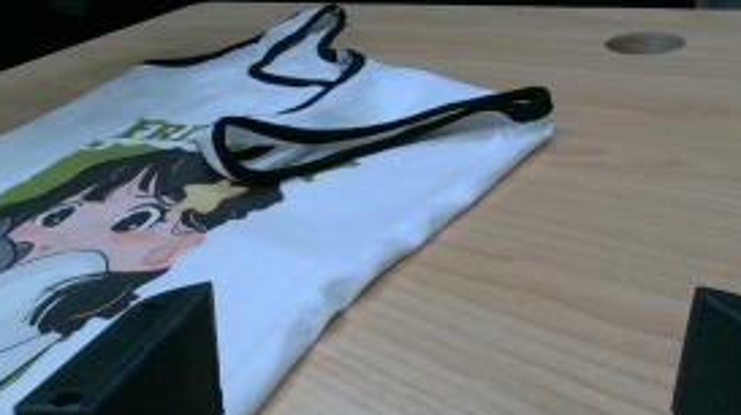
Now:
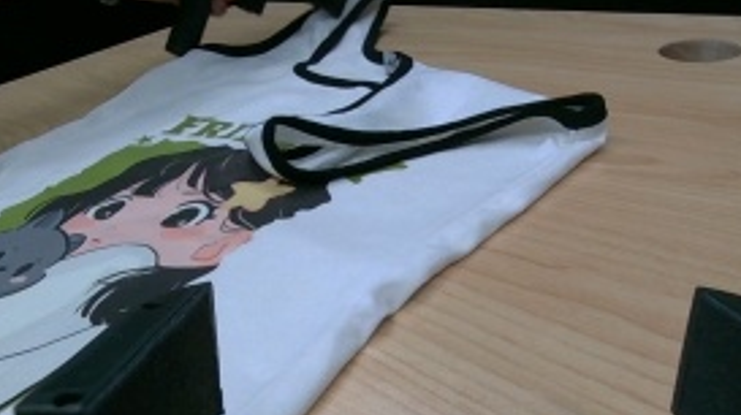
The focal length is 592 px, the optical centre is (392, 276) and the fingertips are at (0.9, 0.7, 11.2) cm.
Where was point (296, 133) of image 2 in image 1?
[248, 134]
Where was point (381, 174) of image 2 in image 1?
[334, 172]
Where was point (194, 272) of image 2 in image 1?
[146, 276]
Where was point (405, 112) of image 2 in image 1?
[357, 110]
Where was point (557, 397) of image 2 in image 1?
[506, 385]
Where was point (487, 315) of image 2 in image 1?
[436, 308]
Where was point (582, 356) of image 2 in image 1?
[528, 344]
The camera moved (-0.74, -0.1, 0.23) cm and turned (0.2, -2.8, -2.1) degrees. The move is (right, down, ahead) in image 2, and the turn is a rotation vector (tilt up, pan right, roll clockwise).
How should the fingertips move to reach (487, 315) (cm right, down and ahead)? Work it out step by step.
Same point in image 1: (436, 308)
Lens distortion: small
Without the rotation = (436, 308) rotated by (-0.2, 2.8, 2.1) degrees = (464, 312)
Disparity in x = 464 − 487 = -23 px
Pixels from centre = 464 − 392 = 72 px
Depth = (focal length × move right − pixels from centre × move ahead) ÷ disparity = (592 × (-0.74) − 72 × 0.23) ÷ (-23) = (-438.08 − 16.56) ÷ (-23) = -454.64 ÷ (-23) = 19.8 cm
Right of the camera = (x − centre x) × depth ÷ focal length = (487 − 392) × 19.8 ÷ 592 = 3.2 cm
Down from the camera = (y − centre y) × depth ÷ focal length = (315 − 276) × 19.8 ÷ 592 = 1.3 cm
Offset = (right, down, depth) − fingertips = (3.2, 1.3, 19.8) − (0.9, 0.7, 11.2) = (2.3, 0.6, 8.6) cm
Between the fingers? no
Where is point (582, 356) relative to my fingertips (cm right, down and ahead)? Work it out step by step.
Same point in image 1: (528, 344)
Lens distortion: small
Without the rotation = (528, 344) rotated by (-0.2, 2.8, 2.1) degrees = (556, 352)
Disparity in x = 556 − 582 = -26 px
Pixels from centre = 556 − 392 = 164 px
Depth = (focal length × move right − pixels from centre × move ahead) ÷ disparity = (592 × (-0.74) − 164 × 0.23) ÷ (-26) = (-438.08 − 37.72) ÷ (-26) = -475.8 ÷ (-26) = 18.3 cm
Right of the camera = (x − centre x) × depth ÷ focal length = (582 − 392) × 18.3 ÷ 592 = 5.9 cm
Down from the camera = (y − centre y) × depth ÷ focal length = (356 − 276) × 18.3 ÷ 592 = 2.5 cm
Offset = (right, down, depth) − fingertips = (5.9, 2.5, 18.3) − (0.9, 0.7, 11.2) = (5.0, 1.8, 7.1) cm
Between the fingers? no
